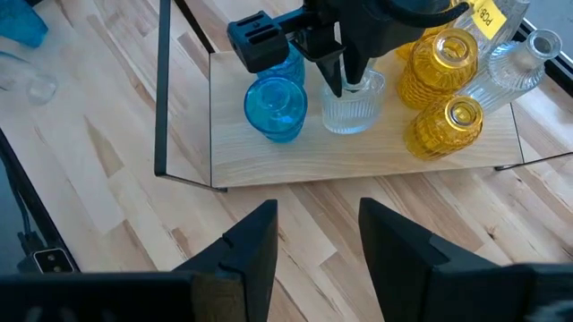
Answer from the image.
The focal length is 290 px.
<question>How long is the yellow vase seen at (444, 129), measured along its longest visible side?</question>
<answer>Roughly 3.9 in</answer>
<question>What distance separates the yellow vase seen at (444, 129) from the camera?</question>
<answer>Roughly 11.6 in</answer>
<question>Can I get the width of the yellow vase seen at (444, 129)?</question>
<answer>Roughly 2.2 in</answer>
